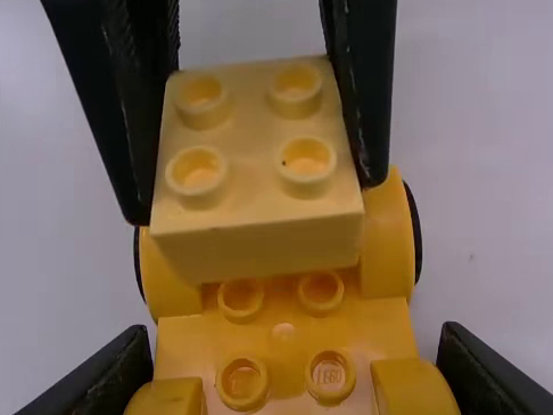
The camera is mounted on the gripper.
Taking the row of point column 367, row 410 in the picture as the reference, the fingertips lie above it.
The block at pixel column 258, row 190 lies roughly 42 millimetres from the fingertips.
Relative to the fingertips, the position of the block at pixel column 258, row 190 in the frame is higher.
